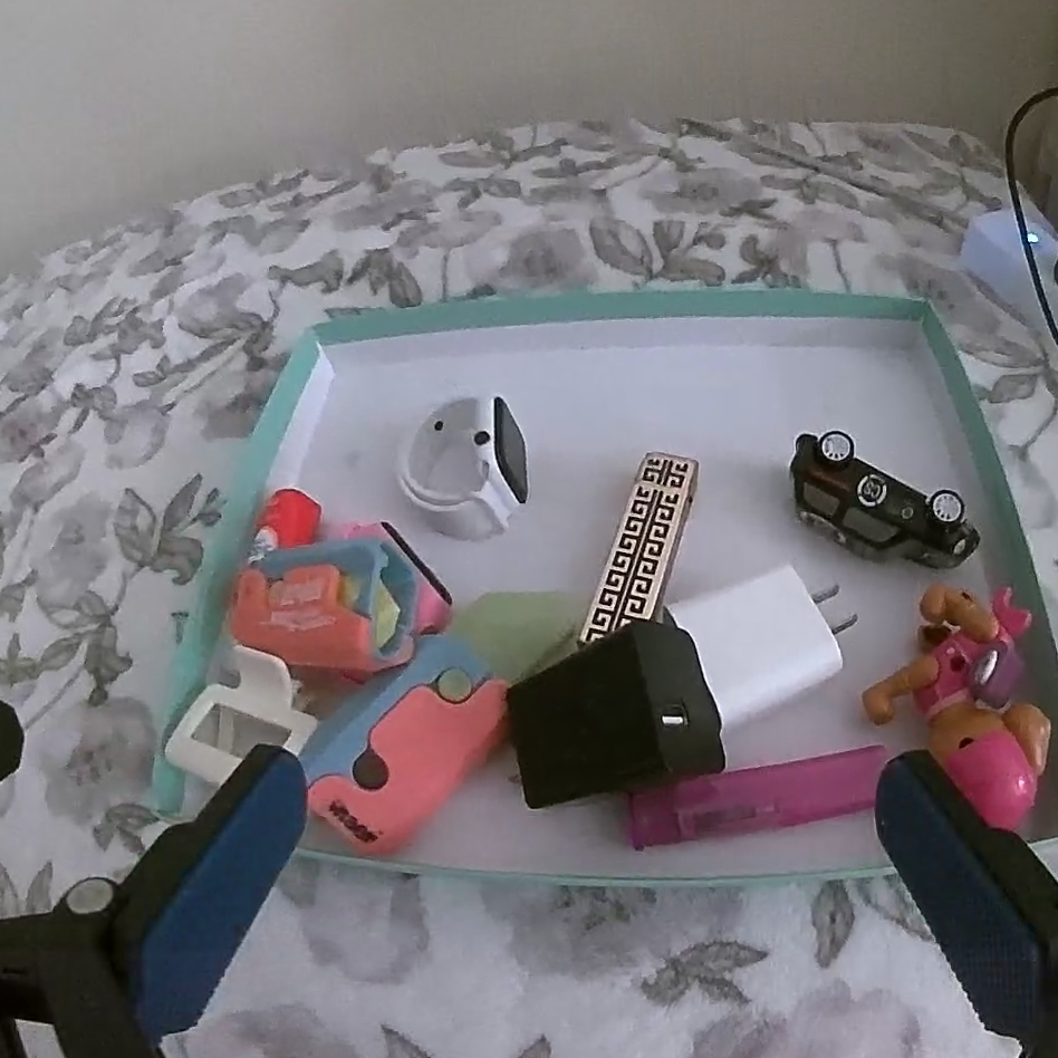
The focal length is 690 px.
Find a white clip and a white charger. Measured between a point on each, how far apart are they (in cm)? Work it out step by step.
White clip: at (228, 724), depth ≈ 20.7 cm
White charger: at (769, 646), depth ≈ 19.6 cm
Gap across the image ≈ 17.9 cm
Depth gap = 20.7 - 19.6 = 1.1 cm
Distance = √(gap across the image² + depth gap²) = √(17.9² + 1.1²) = 17.9 cm
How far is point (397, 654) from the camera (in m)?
0.198
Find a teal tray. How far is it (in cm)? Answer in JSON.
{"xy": [871, 387], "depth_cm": 28.2}
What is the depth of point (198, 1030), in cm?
16.8
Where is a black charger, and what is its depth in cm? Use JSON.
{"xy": [618, 730], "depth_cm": 17.0}
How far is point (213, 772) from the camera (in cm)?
19.2
